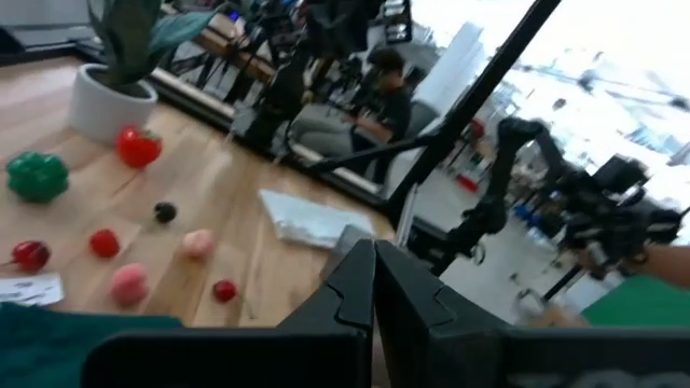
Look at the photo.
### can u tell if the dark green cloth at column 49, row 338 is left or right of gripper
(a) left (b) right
a

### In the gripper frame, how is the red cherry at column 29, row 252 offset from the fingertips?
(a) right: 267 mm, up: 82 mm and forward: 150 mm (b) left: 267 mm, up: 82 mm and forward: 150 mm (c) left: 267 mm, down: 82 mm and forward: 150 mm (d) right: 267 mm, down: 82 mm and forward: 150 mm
c

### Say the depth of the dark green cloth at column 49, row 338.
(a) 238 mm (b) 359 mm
a

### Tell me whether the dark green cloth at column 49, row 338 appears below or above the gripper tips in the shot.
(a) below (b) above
a

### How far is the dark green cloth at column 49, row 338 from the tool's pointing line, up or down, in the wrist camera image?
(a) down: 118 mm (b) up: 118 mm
a

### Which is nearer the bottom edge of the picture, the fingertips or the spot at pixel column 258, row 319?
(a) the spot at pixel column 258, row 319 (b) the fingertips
a

